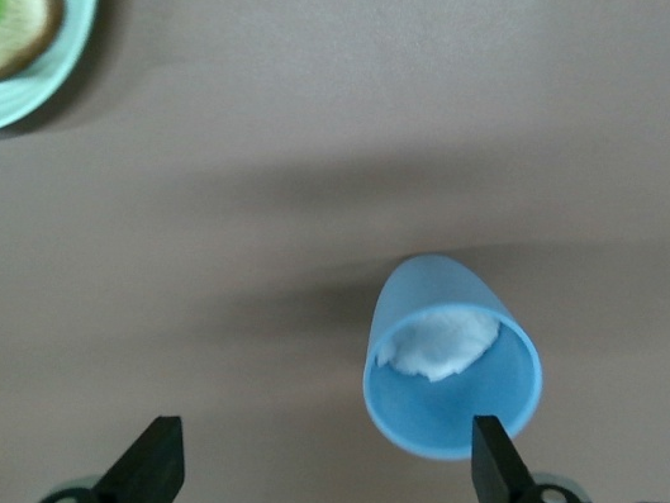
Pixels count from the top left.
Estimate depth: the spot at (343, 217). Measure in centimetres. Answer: ~30.2 centimetres.
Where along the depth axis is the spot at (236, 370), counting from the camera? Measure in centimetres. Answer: ~34.2 centimetres.
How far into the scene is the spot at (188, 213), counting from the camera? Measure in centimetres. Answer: ~30.8 centimetres.
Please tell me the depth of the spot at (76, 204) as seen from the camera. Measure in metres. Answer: ~0.311 metres.
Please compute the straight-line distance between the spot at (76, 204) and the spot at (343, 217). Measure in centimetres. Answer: ~16.7 centimetres.
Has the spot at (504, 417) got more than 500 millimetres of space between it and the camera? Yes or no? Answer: No.
